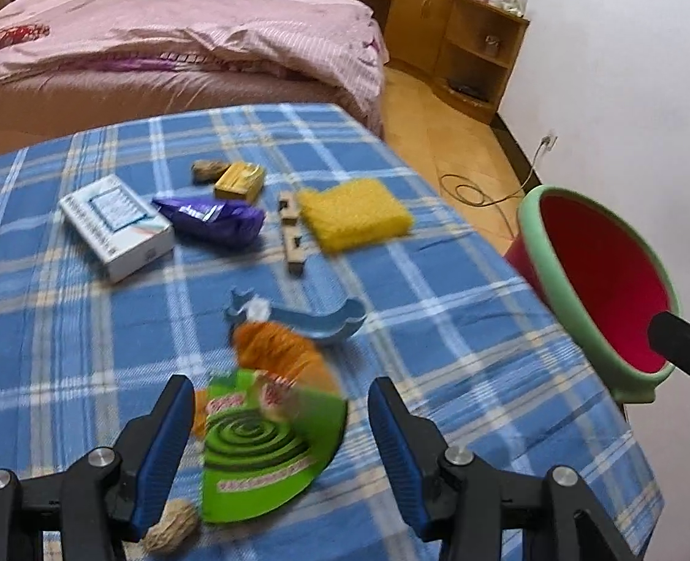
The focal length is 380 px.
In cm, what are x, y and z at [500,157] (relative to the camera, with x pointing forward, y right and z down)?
(193.8, 90.4, -68.8)

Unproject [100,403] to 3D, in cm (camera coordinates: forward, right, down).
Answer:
(14.9, -11.7, 6.1)

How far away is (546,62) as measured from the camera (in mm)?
1545

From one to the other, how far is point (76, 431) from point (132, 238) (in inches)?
4.65

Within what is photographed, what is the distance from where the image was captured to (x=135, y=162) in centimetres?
28.6

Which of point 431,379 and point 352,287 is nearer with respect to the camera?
point 431,379

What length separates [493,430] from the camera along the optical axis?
189 mm

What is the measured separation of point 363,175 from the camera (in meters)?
0.336

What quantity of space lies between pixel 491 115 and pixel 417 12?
0.996 meters

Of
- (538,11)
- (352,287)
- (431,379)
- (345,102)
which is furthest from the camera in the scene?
(538,11)

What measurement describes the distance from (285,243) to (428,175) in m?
1.434

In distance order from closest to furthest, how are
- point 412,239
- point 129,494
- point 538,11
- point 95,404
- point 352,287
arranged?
point 129,494
point 95,404
point 352,287
point 412,239
point 538,11

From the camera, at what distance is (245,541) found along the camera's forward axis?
0.127 metres

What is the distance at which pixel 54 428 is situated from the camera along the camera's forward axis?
13.2cm

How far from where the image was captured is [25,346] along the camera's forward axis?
15.3 cm

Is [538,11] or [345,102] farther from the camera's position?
[538,11]

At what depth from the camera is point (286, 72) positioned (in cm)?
74.7

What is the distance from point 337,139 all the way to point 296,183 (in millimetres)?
107

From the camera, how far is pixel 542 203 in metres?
0.361

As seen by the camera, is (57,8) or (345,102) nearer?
(345,102)

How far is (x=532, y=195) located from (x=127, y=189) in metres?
0.357

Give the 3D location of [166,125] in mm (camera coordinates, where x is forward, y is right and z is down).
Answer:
(338, -181, -165)

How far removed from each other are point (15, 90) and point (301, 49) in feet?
2.869
